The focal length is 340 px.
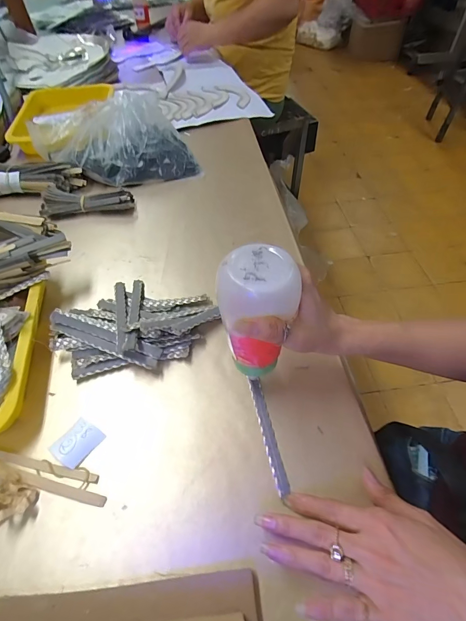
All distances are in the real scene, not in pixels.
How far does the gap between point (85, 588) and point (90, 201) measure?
1.574 ft

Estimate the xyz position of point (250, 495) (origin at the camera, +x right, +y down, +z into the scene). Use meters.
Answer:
(0.015, 0.166, 0.319)

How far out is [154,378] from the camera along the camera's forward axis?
1.272ft

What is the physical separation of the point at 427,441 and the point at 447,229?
4.754 feet

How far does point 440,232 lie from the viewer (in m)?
1.519

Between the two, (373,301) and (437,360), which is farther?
(373,301)

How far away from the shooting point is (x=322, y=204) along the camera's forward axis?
161.6 centimetres

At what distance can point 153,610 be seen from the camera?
10.33 inches

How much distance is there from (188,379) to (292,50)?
3.570 ft

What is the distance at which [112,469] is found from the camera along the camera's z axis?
13.06 inches

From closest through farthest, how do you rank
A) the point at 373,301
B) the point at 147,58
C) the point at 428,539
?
1. the point at 428,539
2. the point at 147,58
3. the point at 373,301

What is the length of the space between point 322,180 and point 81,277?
4.867 ft

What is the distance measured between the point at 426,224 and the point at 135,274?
1513 millimetres

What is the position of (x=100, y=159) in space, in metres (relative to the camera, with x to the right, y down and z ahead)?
(-0.228, -0.259, 0.576)

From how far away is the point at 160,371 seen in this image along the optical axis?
0.391 m

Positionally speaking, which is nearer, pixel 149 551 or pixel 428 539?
pixel 428 539

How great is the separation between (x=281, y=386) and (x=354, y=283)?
3.561 feet

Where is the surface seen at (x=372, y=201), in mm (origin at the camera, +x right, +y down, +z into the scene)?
(678, -533, 1663)

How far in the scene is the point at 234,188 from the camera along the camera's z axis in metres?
0.576

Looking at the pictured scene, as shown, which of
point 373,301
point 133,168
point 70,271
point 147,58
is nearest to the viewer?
point 70,271

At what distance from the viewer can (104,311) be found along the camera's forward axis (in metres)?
0.425

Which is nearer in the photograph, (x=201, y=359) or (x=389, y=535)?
(x=389, y=535)

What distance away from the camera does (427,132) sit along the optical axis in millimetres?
1954
